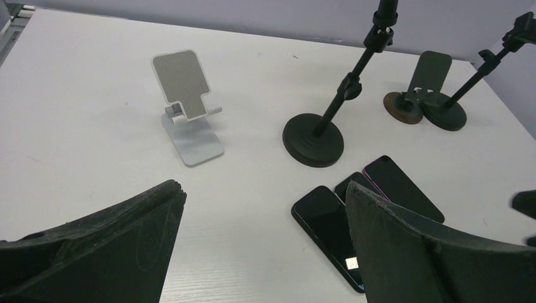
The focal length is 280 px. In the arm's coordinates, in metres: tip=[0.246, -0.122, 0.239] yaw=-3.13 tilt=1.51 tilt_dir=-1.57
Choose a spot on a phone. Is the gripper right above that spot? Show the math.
Phone: at (318, 211)
Going straight down, the gripper lands at: (229, 275)
Offset right in the image ≈ 0.123 m
Offset up in the image ≈ 0.095 m
Image right, in the arm's axes = (cos(yaw), sin(yaw)) = (cos(-3.13), sin(-3.13)) = (-1.000, -0.012)
Image up, in the arm's axes = (-sin(yaw), cos(yaw)) = (0.012, -1.000)
Move = offset right * image right + offset up * image up = 0.123 * (-1.000, -0.012) + 0.095 * (0.012, -1.000) = (-0.122, -0.096) m
Target = tip + move = (0.246, -0.122) + (-0.122, -0.096) = (0.124, -0.218) m
Distance to move = sqrt((-0.122)^2 + (-0.096)^2) = 0.155 m
Lined up (within 0.02 m)? 0.155 >= 0.02, so no
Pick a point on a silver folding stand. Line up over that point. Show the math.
Silver folding stand: at (179, 72)
Going straight down, the gripper lands at: (229, 275)
Offset right in the image ≈ -0.099 m
Offset up in the image ≈ 0.231 m
Image right, in the arm's axes = (cos(yaw), sin(yaw)) = (cos(-3.13), sin(-3.13)) = (-1.000, -0.012)
Image up, in the arm's axes = (-sin(yaw), cos(yaw)) = (0.012, -1.000)
Move = offset right * image right + offset up * image up = -0.099 * (-1.000, -0.012) + 0.231 * (0.012, -1.000) = (0.102, -0.230) m
Target = tip + move = (0.246, -0.122) + (0.102, -0.230) = (0.348, -0.352) m
Distance to move = sqrt(0.102^2 + (-0.230)^2) = 0.252 m
Lined up before the move (within 0.02 m)? 0.252 >= 0.02, so no
